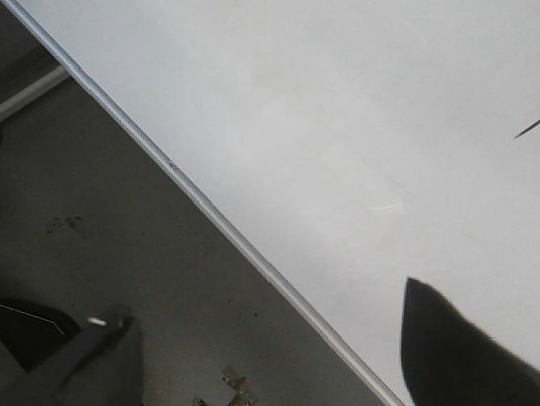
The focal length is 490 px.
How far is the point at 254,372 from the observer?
105.7cm

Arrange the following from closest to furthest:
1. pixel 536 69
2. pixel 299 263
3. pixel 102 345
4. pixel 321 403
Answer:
pixel 102 345
pixel 536 69
pixel 299 263
pixel 321 403

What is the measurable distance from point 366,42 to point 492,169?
11.9 cm

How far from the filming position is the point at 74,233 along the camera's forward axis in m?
1.117

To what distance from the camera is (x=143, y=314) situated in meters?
1.077

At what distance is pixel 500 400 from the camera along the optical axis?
7.4cm

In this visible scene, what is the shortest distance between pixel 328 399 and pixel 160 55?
2.760 feet

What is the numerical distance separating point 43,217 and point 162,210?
0.854 feet

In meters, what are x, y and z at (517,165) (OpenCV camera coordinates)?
(0.156, -0.023, 0.316)

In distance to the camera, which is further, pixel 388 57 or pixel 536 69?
pixel 388 57

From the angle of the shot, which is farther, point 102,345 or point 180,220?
point 180,220

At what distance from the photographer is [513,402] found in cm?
7.2

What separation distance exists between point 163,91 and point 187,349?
2.398 feet

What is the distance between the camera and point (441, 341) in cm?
9.4

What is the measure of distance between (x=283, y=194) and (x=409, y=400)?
210mm

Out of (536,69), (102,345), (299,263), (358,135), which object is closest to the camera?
(102,345)

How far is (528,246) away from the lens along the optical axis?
33.1cm

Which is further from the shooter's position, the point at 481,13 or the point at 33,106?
the point at 33,106

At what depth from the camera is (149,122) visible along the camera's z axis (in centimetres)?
49.2

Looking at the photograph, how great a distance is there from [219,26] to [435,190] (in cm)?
21.4

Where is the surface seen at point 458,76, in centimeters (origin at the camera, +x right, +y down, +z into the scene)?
(11.9, -8.0, 31.6)

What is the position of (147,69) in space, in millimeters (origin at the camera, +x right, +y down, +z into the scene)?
(-115, -126, 467)

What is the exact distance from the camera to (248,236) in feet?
1.551
